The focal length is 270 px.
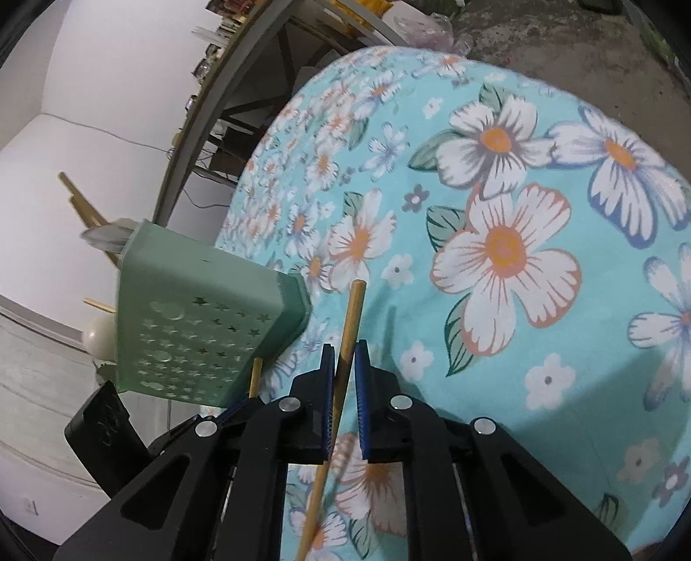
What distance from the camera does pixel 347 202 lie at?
7.82 inches

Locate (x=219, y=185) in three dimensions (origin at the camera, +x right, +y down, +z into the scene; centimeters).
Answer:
(-94.3, -71.5, 179.8)

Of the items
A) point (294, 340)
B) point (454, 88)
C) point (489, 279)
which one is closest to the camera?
point (489, 279)

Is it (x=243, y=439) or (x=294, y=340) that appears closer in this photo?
(x=243, y=439)

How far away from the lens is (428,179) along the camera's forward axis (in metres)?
0.140

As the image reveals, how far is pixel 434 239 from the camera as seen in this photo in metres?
0.126

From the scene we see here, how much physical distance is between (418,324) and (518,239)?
58 millimetres

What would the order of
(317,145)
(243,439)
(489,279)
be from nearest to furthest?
(243,439) → (489,279) → (317,145)

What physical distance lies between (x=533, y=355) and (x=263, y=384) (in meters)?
0.212

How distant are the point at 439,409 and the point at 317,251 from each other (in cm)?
15.0

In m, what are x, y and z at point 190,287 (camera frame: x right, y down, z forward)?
(-0.100, 0.004, 0.155)

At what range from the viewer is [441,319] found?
0.112m

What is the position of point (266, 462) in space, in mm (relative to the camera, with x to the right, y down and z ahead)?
(-19, 44, 53)

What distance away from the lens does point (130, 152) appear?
1557mm

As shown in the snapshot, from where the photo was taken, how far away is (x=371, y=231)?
6.57 inches

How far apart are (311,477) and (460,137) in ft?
0.740

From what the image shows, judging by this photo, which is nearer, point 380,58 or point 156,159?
point 380,58

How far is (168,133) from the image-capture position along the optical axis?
1.650 meters

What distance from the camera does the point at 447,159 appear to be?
132mm

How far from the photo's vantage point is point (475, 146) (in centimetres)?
11.9

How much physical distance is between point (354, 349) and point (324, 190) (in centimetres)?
16.1

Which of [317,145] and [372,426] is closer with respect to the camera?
[372,426]

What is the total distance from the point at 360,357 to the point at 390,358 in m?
0.027
